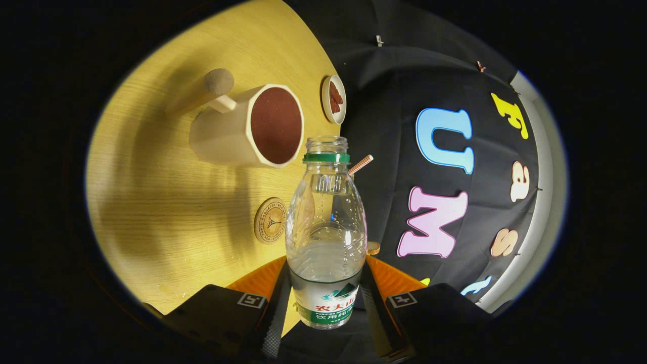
| the round wooden coaster at pixel (270, 220) camera distance | 10.9 inches |
| the point at (418, 165) depth (from camera) | 23.4 inches |
| the point at (425, 175) / the point at (418, 165) distance | 2.2 inches |
| the point at (425, 175) camera depth | 23.1 inches |
| the small white dish at pixel (334, 99) depth | 19.7 inches |
| the point at (386, 277) ↔ the point at (316, 225) distance | 2.6 inches |
